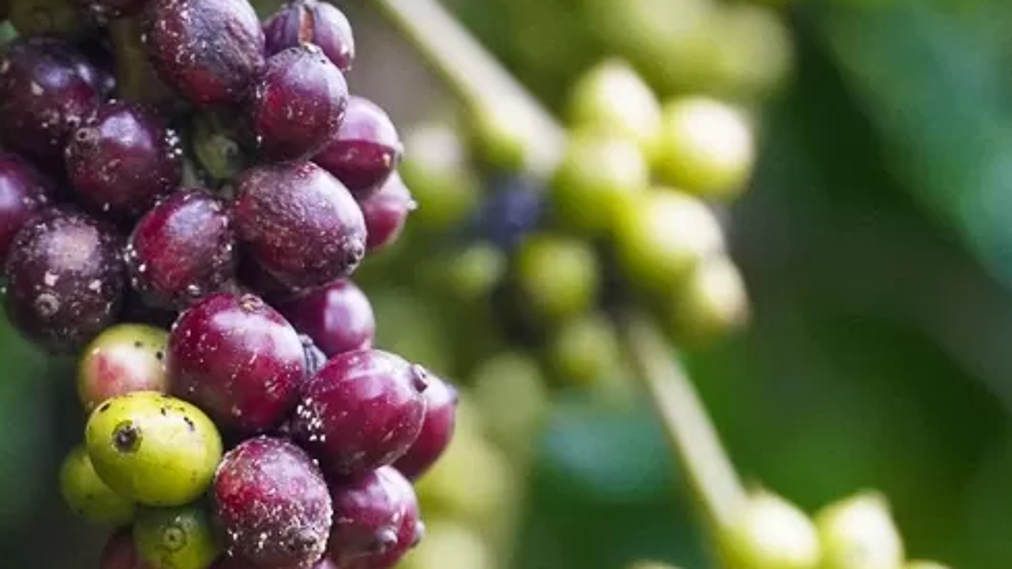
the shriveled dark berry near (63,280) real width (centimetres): 1
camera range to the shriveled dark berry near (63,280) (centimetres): 32
